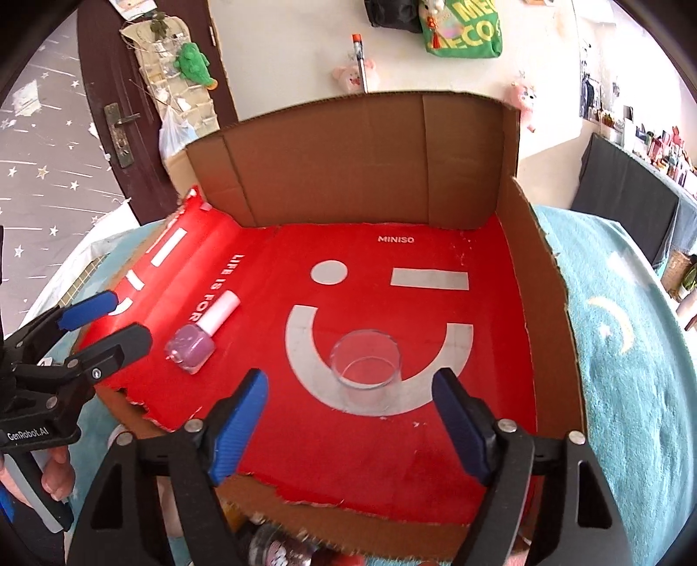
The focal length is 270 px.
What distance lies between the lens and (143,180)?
678mm

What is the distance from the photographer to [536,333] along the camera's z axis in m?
0.123

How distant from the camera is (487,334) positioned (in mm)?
168

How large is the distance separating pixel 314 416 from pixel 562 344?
0.142m

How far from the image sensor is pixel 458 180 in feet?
0.693

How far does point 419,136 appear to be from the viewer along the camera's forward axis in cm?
19.3

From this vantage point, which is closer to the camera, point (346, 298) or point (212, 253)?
point (346, 298)

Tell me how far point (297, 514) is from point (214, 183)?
344 millimetres

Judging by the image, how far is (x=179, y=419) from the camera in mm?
153

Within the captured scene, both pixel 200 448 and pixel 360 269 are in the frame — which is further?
pixel 360 269

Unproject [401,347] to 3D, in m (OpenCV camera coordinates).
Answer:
(0.036, 0.031, 0.179)

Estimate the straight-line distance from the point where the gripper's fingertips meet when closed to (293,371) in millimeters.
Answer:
62

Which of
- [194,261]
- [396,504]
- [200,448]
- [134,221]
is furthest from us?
[134,221]

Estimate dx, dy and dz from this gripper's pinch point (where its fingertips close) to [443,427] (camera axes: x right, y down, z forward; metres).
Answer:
(0.054, 0.036, 0.006)

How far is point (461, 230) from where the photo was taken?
24.8cm

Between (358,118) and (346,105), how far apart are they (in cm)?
1.6

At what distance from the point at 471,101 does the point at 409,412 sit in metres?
0.235

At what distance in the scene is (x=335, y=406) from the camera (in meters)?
0.156

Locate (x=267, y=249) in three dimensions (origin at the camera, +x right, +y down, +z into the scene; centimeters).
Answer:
(-9.1, -5.9, 28.2)

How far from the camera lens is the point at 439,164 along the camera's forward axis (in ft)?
0.675

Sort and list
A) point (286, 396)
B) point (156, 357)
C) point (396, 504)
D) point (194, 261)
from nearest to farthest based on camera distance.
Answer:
point (396, 504), point (286, 396), point (156, 357), point (194, 261)

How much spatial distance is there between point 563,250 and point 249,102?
4.865ft

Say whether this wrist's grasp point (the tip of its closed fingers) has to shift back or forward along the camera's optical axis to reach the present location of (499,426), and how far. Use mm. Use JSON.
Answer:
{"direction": "back", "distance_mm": 59}

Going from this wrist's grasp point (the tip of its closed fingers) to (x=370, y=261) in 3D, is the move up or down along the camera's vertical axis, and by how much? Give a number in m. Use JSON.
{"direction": "up", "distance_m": 0.074}

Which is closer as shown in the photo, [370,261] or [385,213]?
[370,261]

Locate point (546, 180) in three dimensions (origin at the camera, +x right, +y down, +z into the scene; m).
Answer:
(1.027, -0.633, 1.002)

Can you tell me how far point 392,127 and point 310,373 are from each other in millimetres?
210
